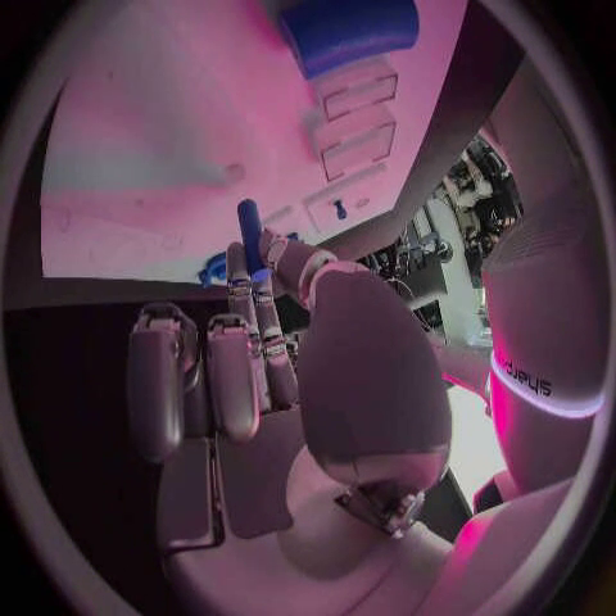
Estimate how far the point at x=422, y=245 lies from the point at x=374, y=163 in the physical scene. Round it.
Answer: I get 156 centimetres.
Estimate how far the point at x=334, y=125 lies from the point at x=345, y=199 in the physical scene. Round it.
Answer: I get 13 centimetres.
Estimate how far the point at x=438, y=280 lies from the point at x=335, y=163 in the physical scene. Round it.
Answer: I get 163 centimetres.
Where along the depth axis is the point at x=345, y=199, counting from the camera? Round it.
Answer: Close to 22 centimetres.
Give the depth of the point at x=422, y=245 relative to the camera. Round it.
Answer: About 132 centimetres from the camera.
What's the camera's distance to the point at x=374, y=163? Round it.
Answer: It's 16 centimetres away.
